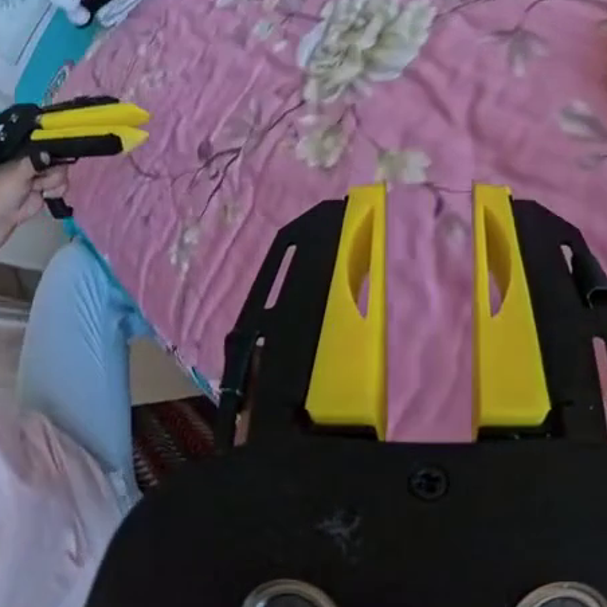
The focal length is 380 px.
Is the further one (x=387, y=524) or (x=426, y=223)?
(x=426, y=223)

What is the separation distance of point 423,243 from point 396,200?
38mm

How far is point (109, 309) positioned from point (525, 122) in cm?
59.7

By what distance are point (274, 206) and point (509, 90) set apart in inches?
8.53

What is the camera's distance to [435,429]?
0.821 feet

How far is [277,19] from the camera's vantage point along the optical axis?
349 mm

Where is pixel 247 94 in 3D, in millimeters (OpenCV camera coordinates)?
(-70, -208, 359)

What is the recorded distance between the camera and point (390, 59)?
0.885ft

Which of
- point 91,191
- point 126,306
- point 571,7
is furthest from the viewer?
point 126,306

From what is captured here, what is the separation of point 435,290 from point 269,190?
171 mm

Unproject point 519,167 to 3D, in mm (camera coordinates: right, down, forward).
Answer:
(146, -89, 216)

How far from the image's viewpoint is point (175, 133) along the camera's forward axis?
0.409 meters

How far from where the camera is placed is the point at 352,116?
286mm

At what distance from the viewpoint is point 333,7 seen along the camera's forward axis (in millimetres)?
308

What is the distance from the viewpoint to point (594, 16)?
6.60 inches

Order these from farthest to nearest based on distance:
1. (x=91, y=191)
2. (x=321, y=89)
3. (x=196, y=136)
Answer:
(x=91, y=191) → (x=196, y=136) → (x=321, y=89)

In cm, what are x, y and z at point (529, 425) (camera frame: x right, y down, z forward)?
(3.7, 2.4, 5.8)

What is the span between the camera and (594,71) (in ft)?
0.582

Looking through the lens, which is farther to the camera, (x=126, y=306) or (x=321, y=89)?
(x=126, y=306)

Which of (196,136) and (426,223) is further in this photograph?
(196,136)

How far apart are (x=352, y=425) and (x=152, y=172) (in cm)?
43.7

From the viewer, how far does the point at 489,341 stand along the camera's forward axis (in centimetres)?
6.9

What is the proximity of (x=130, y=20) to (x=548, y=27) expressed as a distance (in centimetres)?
65.2
